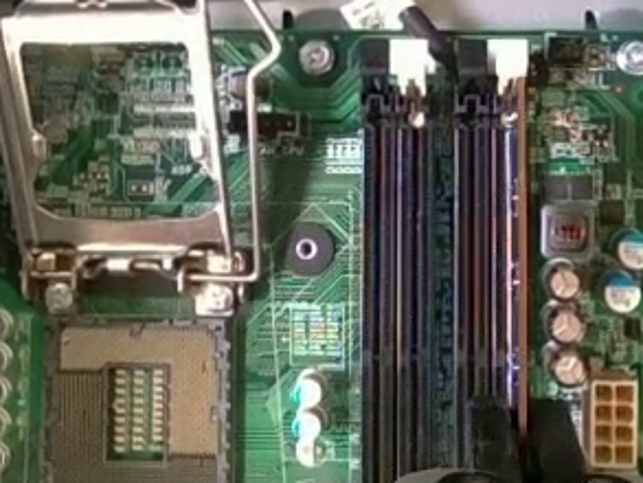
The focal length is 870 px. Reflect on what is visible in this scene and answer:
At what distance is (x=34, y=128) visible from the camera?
0.640ft

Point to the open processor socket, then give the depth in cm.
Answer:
(141, 398), 20.7 cm

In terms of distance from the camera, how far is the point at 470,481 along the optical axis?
0.407 ft

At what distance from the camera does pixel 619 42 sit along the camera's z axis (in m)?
0.19

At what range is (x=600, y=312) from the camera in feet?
0.62

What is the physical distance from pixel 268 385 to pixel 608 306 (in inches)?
3.07

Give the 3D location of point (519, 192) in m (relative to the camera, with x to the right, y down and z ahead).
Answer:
(0.042, -0.010, 0.180)

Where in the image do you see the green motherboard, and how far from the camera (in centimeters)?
(328, 282), 20.0 centimeters

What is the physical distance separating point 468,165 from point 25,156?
94 mm

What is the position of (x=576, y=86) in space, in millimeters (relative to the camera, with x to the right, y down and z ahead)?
(57, -35, 188)

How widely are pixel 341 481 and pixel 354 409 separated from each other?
16mm

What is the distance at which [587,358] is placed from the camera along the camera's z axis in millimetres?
185

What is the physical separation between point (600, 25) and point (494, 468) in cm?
11.4

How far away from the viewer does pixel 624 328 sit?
0.19m

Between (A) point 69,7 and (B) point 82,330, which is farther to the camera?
(B) point 82,330

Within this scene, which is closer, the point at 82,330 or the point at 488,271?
the point at 488,271

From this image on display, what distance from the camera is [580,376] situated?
0.589ft

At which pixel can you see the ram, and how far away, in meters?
(512,380), 0.181 meters

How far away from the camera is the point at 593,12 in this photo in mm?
196
